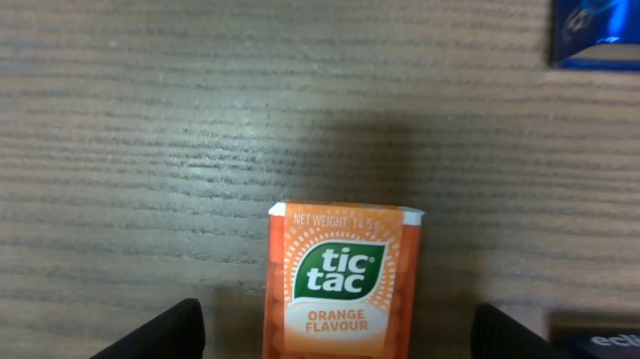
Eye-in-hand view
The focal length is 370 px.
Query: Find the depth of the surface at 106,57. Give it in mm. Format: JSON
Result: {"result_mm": 104}
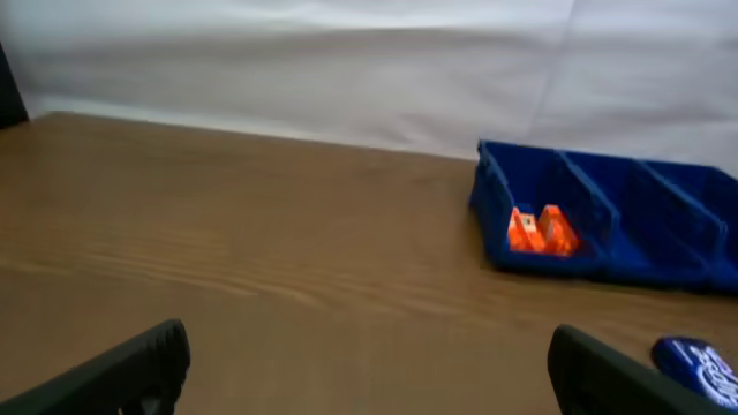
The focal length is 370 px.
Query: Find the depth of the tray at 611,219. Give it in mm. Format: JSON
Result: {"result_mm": 337}
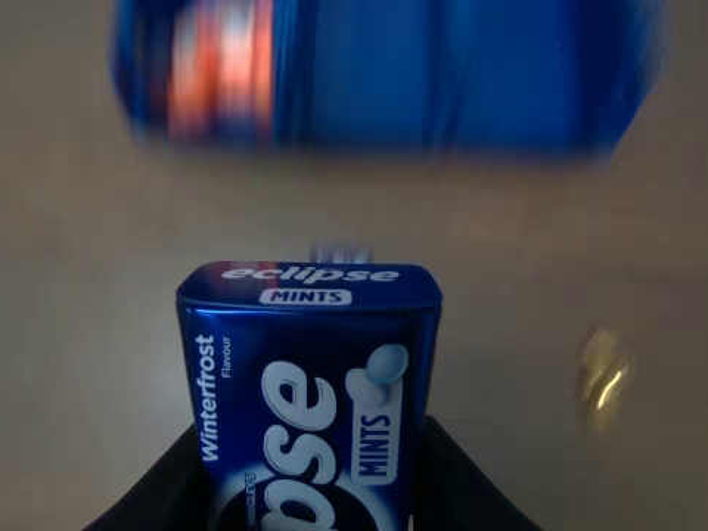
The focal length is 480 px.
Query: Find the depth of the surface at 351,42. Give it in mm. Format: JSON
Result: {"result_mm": 314}
